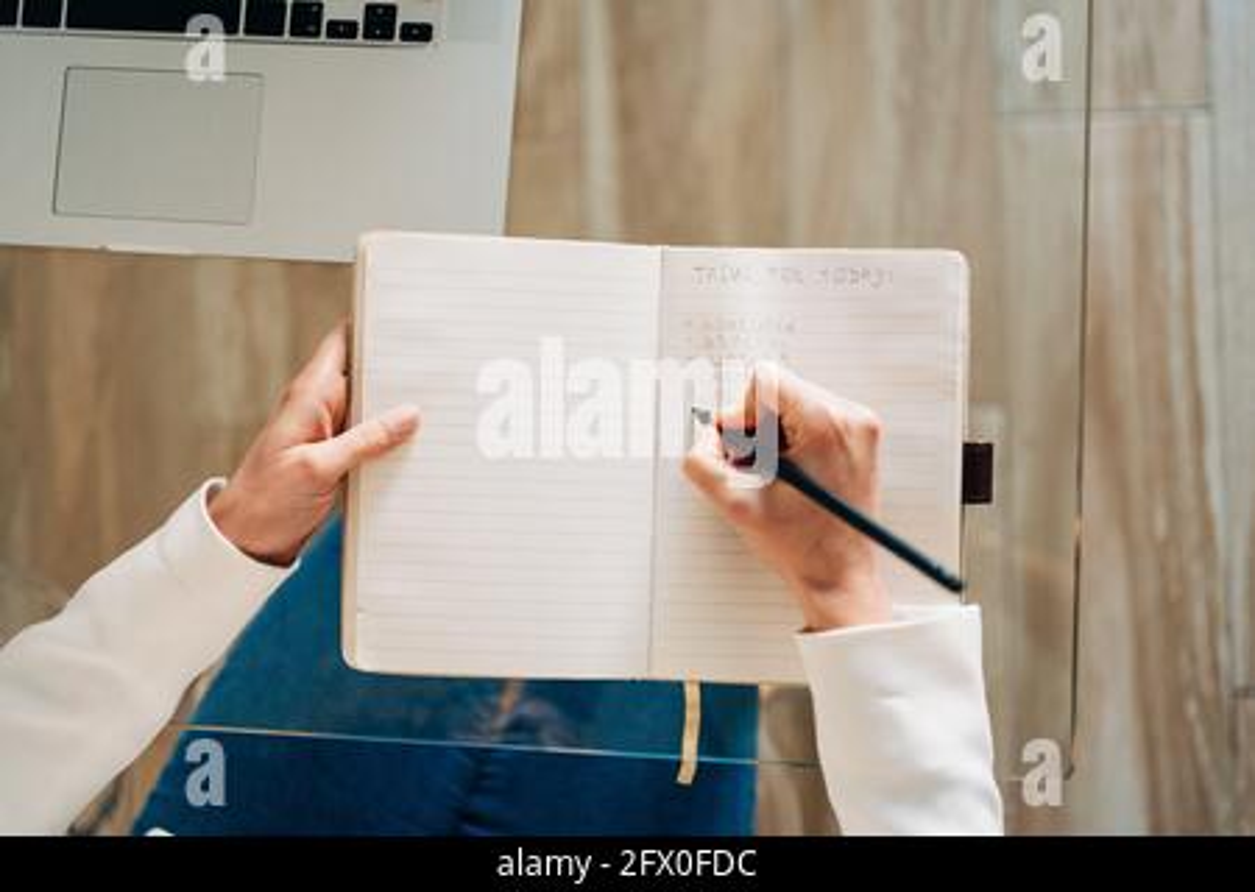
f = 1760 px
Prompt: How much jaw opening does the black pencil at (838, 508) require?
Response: Approx. 0.3 in

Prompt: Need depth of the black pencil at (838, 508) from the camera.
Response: Approx. 31.7 in

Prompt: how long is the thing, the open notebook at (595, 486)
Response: Approx. 11.7 in

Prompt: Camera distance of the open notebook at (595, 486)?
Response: Approx. 32.5 in

